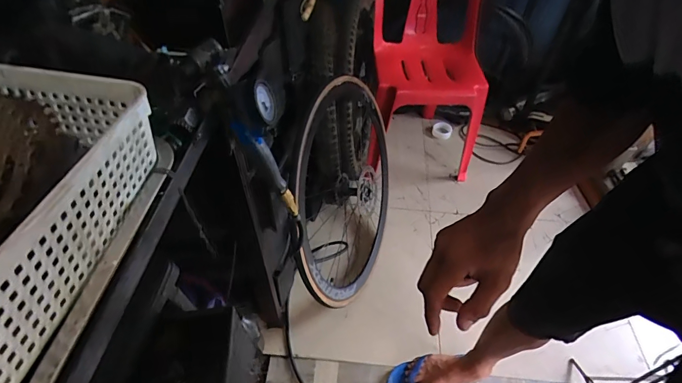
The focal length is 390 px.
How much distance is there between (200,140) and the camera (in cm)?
47.6

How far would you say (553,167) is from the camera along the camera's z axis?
1.408 ft

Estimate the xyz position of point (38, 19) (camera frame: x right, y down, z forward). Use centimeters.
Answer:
(-35.7, -20.3, 46.3)

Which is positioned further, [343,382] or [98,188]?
[343,382]

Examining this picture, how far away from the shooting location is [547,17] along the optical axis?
1670mm

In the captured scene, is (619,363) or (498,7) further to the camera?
(498,7)

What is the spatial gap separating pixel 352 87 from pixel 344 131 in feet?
0.465

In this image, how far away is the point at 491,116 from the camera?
5.818 ft

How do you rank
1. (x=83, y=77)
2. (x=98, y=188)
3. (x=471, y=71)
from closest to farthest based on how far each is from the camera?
1. (x=98, y=188)
2. (x=83, y=77)
3. (x=471, y=71)

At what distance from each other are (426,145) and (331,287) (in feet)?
3.080

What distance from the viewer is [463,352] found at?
1094mm

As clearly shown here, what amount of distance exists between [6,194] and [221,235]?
0.701 metres

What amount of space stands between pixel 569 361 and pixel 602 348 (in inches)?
4.46

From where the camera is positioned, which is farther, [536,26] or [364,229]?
[536,26]

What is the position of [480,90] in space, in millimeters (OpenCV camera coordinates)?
(481, -348, 1346)

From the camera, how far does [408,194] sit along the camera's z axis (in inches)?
61.67

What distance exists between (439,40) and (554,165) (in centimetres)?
123.8

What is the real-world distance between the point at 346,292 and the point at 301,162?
46.1 centimetres

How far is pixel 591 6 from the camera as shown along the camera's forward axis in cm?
141.8

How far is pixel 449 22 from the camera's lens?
1.490 metres

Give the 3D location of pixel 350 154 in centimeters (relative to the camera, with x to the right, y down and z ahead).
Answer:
(3.2, -12.1, 127.7)

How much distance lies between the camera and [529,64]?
5.664 feet

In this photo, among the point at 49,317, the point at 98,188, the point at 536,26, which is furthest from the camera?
the point at 536,26
